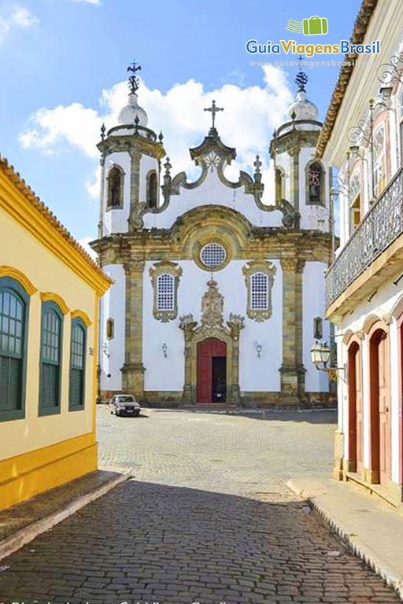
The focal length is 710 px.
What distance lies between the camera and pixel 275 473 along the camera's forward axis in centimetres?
1474

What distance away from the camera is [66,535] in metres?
7.67

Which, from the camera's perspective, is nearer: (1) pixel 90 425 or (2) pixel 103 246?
(1) pixel 90 425

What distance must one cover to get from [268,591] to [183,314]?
3080 centimetres

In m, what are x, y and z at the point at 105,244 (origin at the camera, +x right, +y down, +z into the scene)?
(-5.12, -3.06, 38.10)

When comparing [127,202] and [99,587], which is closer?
[99,587]

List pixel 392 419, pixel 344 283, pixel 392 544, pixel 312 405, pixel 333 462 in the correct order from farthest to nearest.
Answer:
pixel 312 405 > pixel 333 462 > pixel 344 283 > pixel 392 419 > pixel 392 544

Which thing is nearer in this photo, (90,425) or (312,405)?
(90,425)

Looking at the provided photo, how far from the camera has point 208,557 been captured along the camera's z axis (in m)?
6.78

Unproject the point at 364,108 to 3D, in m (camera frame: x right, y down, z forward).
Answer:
(2.70, -3.19, 11.73)

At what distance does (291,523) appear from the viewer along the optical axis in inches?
363

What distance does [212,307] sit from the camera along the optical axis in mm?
36374

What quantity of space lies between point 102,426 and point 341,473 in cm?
1406

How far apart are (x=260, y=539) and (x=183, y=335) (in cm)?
2840

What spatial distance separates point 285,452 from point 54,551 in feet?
40.8

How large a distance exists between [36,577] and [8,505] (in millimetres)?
2813

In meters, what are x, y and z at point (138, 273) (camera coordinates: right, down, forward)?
(-3.25, -1.49, 36.97)

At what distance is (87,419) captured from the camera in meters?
13.7

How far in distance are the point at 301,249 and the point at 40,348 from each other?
91.4 ft

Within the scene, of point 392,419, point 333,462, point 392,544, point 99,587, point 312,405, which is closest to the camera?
point 99,587

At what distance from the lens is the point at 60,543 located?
720 cm

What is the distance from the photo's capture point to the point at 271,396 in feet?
116

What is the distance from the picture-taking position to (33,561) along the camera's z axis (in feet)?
20.9
